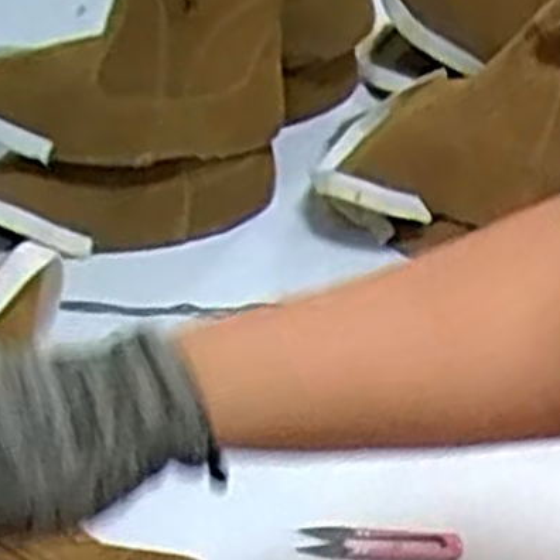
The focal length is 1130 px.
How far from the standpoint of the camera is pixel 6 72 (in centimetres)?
89.2

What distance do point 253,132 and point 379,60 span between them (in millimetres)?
220

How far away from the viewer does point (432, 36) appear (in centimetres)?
106.9

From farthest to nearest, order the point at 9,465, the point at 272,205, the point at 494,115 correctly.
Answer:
1. the point at 272,205
2. the point at 494,115
3. the point at 9,465

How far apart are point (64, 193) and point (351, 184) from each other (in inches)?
9.01

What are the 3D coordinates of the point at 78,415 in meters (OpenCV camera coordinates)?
(-0.066, 0.045, 0.377)

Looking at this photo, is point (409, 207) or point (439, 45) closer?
point (409, 207)

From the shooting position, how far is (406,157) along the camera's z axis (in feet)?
2.87

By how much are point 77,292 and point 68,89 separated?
156mm

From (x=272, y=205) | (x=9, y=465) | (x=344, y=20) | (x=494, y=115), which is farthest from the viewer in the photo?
(x=344, y=20)

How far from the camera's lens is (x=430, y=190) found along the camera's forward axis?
87.9 cm

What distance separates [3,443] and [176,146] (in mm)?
562

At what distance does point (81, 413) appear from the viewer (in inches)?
14.85

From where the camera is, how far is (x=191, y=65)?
2.877 feet

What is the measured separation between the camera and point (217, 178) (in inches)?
37.09

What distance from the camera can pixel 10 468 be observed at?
363 millimetres

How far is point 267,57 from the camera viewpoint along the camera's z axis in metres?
0.92

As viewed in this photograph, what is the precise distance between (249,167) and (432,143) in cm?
16.0

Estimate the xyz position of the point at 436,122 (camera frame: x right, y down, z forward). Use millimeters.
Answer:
(119, -120, 871)

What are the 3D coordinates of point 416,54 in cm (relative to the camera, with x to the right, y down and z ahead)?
(12.7, -20.8, 106.7)

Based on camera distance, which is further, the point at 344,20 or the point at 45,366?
the point at 344,20

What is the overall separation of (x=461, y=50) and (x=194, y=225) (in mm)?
326
